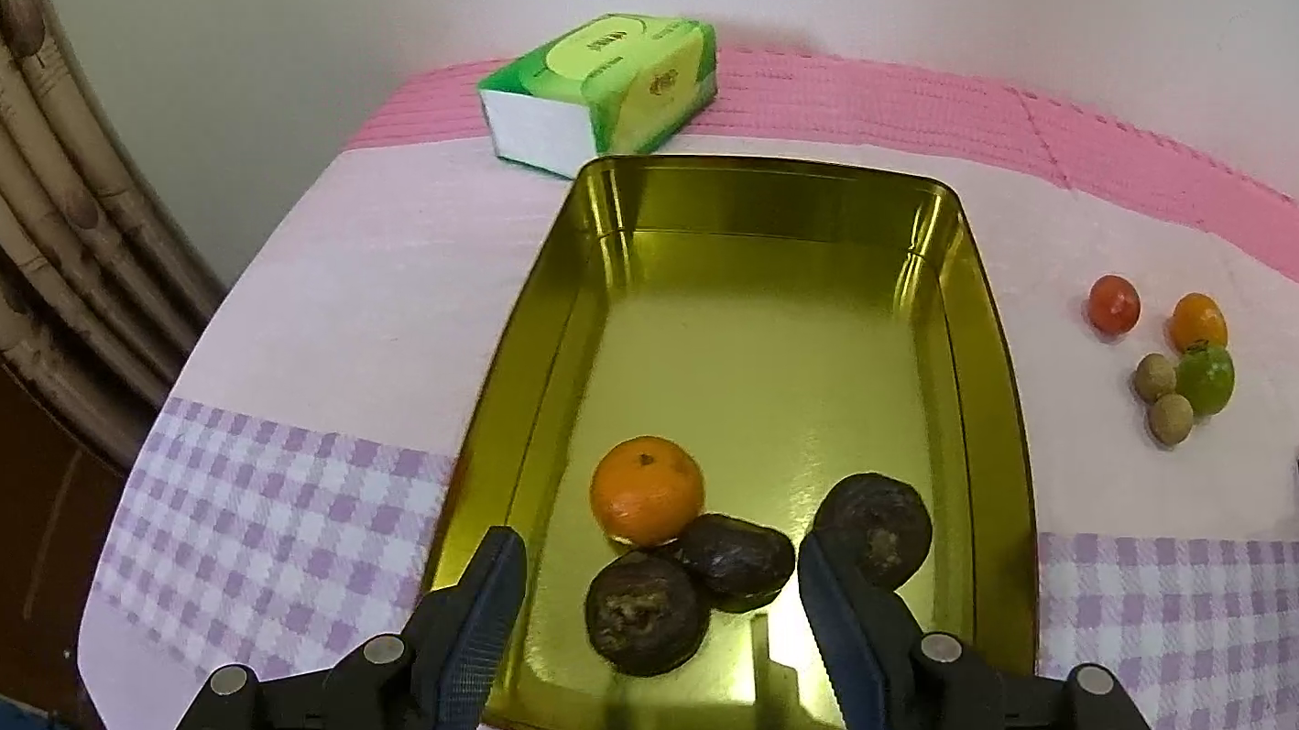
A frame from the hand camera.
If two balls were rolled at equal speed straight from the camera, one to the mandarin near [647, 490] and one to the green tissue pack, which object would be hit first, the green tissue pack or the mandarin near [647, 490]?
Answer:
the mandarin
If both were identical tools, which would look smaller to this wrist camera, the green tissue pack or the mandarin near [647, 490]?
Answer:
the green tissue pack
